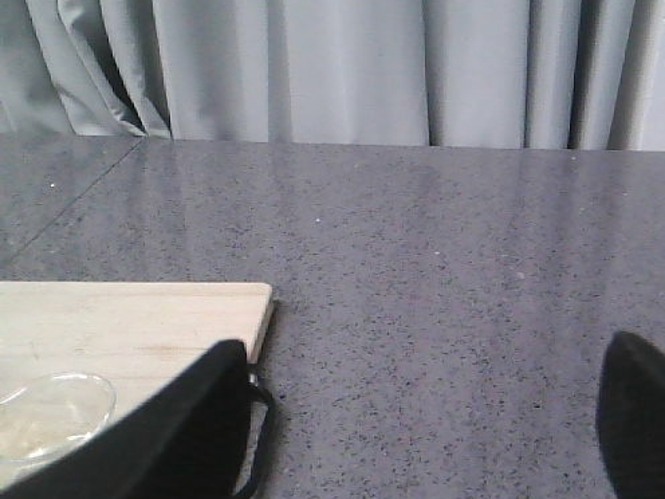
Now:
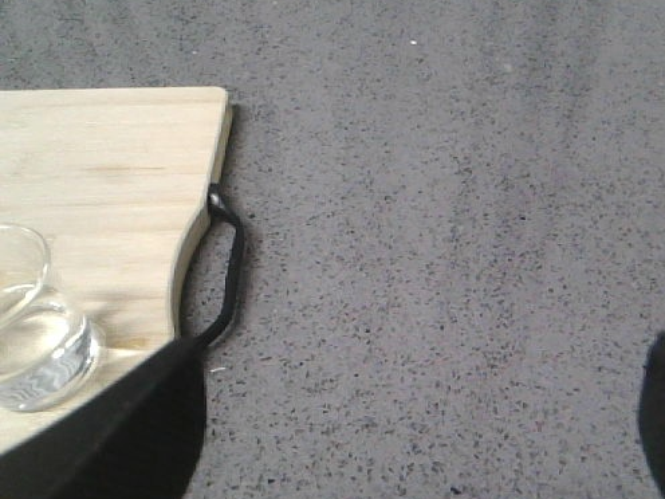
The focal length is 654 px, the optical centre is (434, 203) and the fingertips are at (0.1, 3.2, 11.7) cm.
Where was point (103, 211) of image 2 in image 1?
[152, 384]
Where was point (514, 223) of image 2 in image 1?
[529, 410]
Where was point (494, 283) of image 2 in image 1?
[510, 467]
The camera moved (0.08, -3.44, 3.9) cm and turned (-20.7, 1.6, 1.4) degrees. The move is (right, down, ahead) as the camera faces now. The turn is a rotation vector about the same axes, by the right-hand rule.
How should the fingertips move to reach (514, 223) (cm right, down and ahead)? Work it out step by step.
Same point in image 1: (529, 410)
Lens distortion: small
With the camera's turn undone = (529, 410) rotated by (20.7, -1.6, -1.4) degrees = (508, 165)
Parallax in y = 165 - 223 = -58 px
Pixels from centre = 165 - 203 = -38 px
Depth = (focal length * move down - pixels from centre * move ahead) / parallax = (654 * (-3.44) - (-38) * 3.9) / (-58) = (-2249.76 - (-148.2)) / (-58) = -2101.56 / (-58) = 36.2 cm
Right of the camera = (x - centre x) * depth / focal length = (514 - 434) * 36.2 / 654 = 4.4 cm
Down from the camera = (y - centre y) * depth / focal length = (223 - 203) * 36.2 / 654 = 1.1 cm
Offset = (right, down, depth) - fingertips = (4.4, 1.1, 36.2) - (0.1, 3.2, 11.7) = (4.3, -2.1, 24.5) cm
Would closing now pinch that exact spot? no
